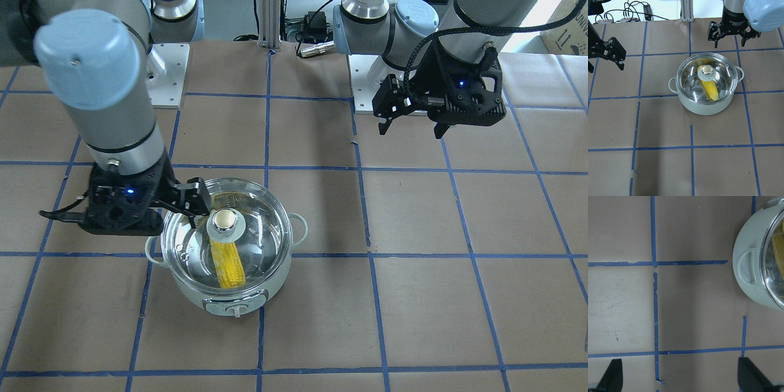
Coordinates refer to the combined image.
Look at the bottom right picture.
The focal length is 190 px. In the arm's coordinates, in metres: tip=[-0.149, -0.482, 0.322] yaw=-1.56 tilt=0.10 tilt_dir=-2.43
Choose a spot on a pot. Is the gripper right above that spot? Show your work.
Pot: at (748, 270)
Going straight down, the gripper lands at: (660, 294)
Error right in the picture: about 0.174 m
Error up in the picture: about 0.064 m
Picture right, in the arm's axes = (cos(yaw), sin(yaw)) = (cos(-1.56), sin(-1.56)) = (0.011, -1.000)
Picture up, in the arm's axes = (-sin(yaw), cos(yaw)) = (1.000, 0.011)
Move = error right * picture right + error up * picture up = 0.174 * (0.011, -1.000) + 0.064 * (1.000, 0.011) = (0.066, -0.173) m
New position = tip + move = (-0.149, -0.482) + (0.066, -0.173) = (-0.083, -0.655) m
Distance to move = sqrt(0.066^2 + (-0.173)^2) = 0.185 m
Lined up (within 0.02 m)? 0.185 >= 0.02, so no
